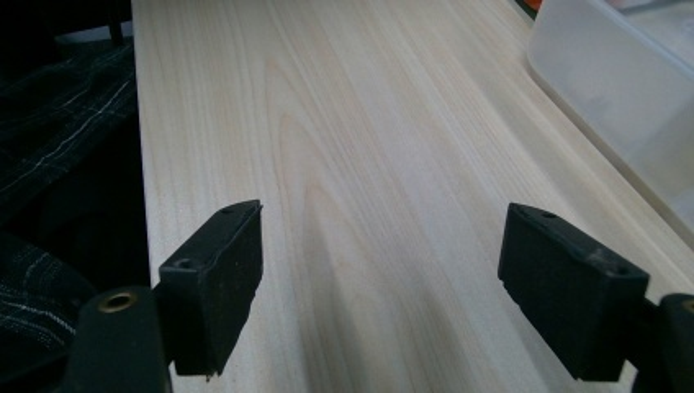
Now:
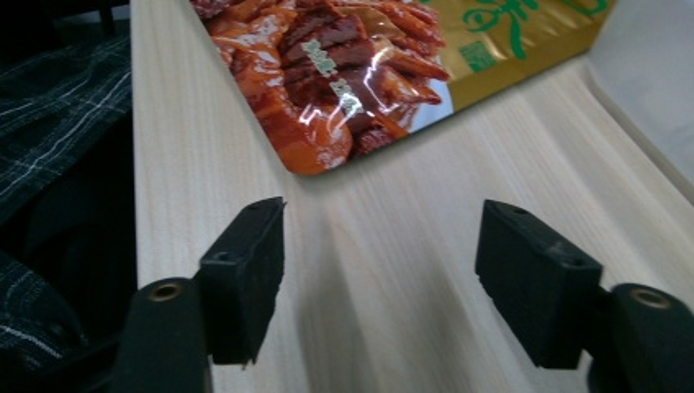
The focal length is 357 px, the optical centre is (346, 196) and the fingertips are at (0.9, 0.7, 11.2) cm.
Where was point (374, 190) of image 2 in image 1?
[357, 181]
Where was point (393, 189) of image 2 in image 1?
[374, 179]
